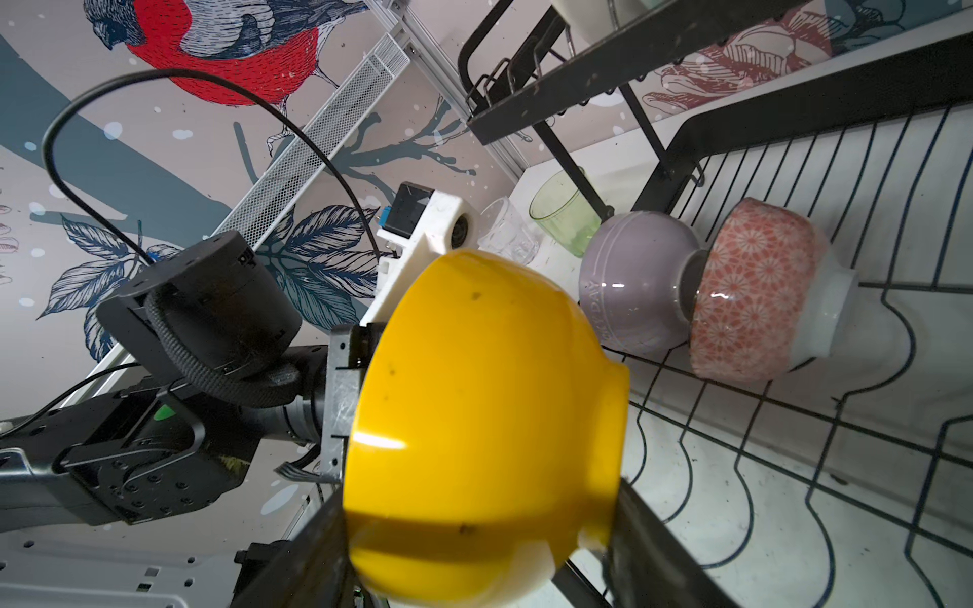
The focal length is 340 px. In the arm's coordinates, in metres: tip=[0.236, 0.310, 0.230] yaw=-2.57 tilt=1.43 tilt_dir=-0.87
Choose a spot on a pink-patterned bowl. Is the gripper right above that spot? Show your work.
Pink-patterned bowl: at (775, 286)
Spot straight below the gripper: (481, 494)
Offset right in the image ≈ 0.111 m
Offset up in the image ≈ 0.099 m
Image right, in the arm's axes = (cos(yaw), sin(yaw)) = (cos(-2.57), sin(-2.57)) = (-0.841, -0.541)
Image up, in the arm's axes = (-sin(yaw), cos(yaw)) = (0.541, -0.841)
Move = offset right × image right + offset up × image up = 0.111 × (-0.841, -0.541) + 0.099 × (0.541, -0.841) = (-0.040, -0.143) m
Goal = tip + move = (0.236, 0.310) + (-0.040, -0.143) = (0.196, 0.167) m
Length of the move = √((-0.040)² + (-0.143)²) = 0.148 m
Lined up (within 0.02 m)? 0.148 ≥ 0.02, so no
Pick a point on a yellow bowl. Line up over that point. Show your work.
Yellow bowl: at (484, 469)
Spot straight below the gripper: (481, 494)
Offset right in the image ≈ 0.020 m
Offset up in the image ≈ -0.008 m (as if seen from straight overhead; perspective puts the point's pixel above the landing spot)
Image right, in the arm's axes = (cos(yaw), sin(yaw)) = (cos(-2.57), sin(-2.57)) = (-0.841, -0.541)
Image up, in the arm's axes = (-sin(yaw), cos(yaw)) = (0.541, -0.841)
Move = offset right × image right + offset up × image up = 0.020 × (-0.841, -0.541) + (-0.008) × (0.541, -0.841) = (-0.021, -0.004) m
Goal = tip + move = (0.236, 0.310) + (-0.021, -0.004) = (0.215, 0.306) m
Length of the move = √((-0.021)² + (-0.004)²) = 0.021 m
Lined up already (within 0.02 m)? 0.021 ≥ 0.02, so no
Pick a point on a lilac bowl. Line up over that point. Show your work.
Lilac bowl: at (643, 260)
Spot straight below the gripper: (481, 494)
Offset right in the image ≈ 0.066 m
Offset up in the image ≈ 0.162 m
Image right, in the arm's axes = (cos(yaw), sin(yaw)) = (cos(-2.57), sin(-2.57)) = (-0.841, -0.541)
Image up, in the arm's axes = (-sin(yaw), cos(yaw)) = (0.541, -0.841)
Move = offset right × image right + offset up × image up = 0.066 × (-0.841, -0.541) + 0.162 × (0.541, -0.841) = (0.032, -0.172) m
Goal = tip + move = (0.236, 0.310) + (0.032, -0.172) = (0.268, 0.138) m
Length of the move = √(0.032² + (-0.172)²) = 0.175 m
Lined up already (within 0.02 m)? 0.175 ≥ 0.02, so no
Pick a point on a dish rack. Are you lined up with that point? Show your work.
Dish rack: at (806, 478)
Spot straight below the gripper: (481, 494)
Offset right in the image ≈ 0.074 m
Offset up in the image ≈ 0.056 m
Image right, in the arm's axes = (cos(yaw), sin(yaw)) = (cos(-2.57), sin(-2.57)) = (-0.841, -0.541)
Image up, in the arm's axes = (-sin(yaw), cos(yaw)) = (0.541, -0.841)
Move = offset right × image right + offset up × image up = 0.074 × (-0.841, -0.541) + 0.056 × (0.541, -0.841) = (-0.032, -0.087) m
Goal = tip + move = (0.236, 0.310) + (-0.032, -0.087) = (0.204, 0.223) m
Length of the move = √((-0.032)² + (-0.087)²) = 0.093 m
Lined up (within 0.02 m)? 0.093 ≥ 0.02, so no
